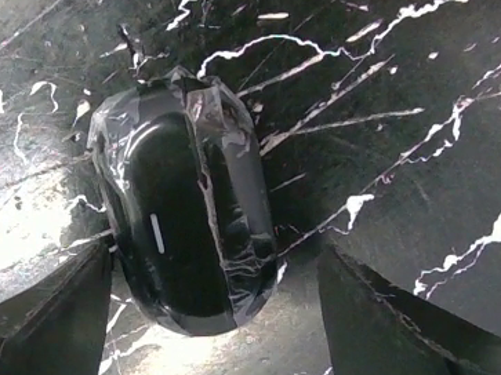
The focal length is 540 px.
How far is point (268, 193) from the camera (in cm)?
15.2
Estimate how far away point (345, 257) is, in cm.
12.9
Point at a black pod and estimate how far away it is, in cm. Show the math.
Position in the image: (187, 221)
Opposite edges: (111, 228), (264, 180)
Span in pixels = sqrt((264 - 111)^2 + (228 - 180)^2) = 160 px
Actual span ≈ 3.9 cm
Distance = focal length * actual span / span in pixels = 540 * 3.9 / 160 = 13.2 cm
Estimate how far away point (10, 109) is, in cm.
14.1
